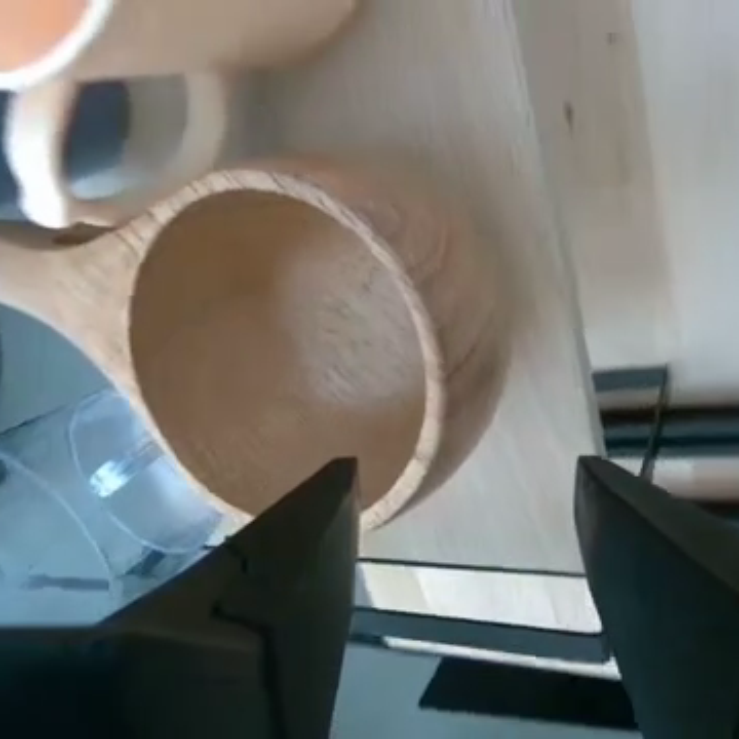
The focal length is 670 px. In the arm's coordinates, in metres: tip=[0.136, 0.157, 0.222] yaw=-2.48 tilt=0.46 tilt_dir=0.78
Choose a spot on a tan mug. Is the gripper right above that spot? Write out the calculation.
Tan mug: at (27, 64)
Going straight down, the gripper lands at: (589, 330)
Gap right in the picture: about -0.087 m
Gap up in the picture: about 0.065 m
Picture right, in the arm's axes = (cos(yaw), sin(yaw)) = (cos(-2.48), sin(-2.48)) = (-0.789, -0.614)
Picture up, in the arm's axes = (-sin(yaw), cos(yaw)) = (0.614, -0.789)
Move = gap right * picture right + gap up * picture up = -0.087 * (-0.789, -0.614) + 0.065 * (0.614, -0.789) = (0.109, 0.002) m
New position = tip + move = (0.136, 0.157) + (0.109, 0.002) = (0.245, 0.159) m
Length of the move = sqrt(0.109^2 + 0.002^2) = 0.109 m
Lined up (within 0.02 m)? 0.109 >= 0.02, so no
